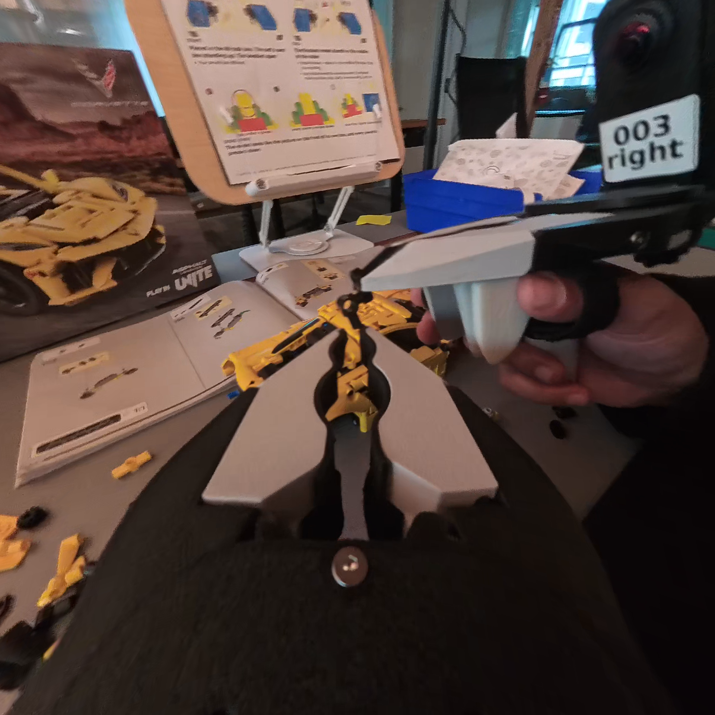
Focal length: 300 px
Out of the surface at x=710, y=347 and the surface at x=401, y=363, which one is the farther away? Tell me briefly.
Farther: the surface at x=710, y=347
Tell me the distance between the camera and the surface at x=224, y=496. (in millimetres) Tell me briefly.
Looks like 64 millimetres.
Determine whether the surface at x=169, y=493 is located at a distance greater than 200 millimetres from the camera.
No
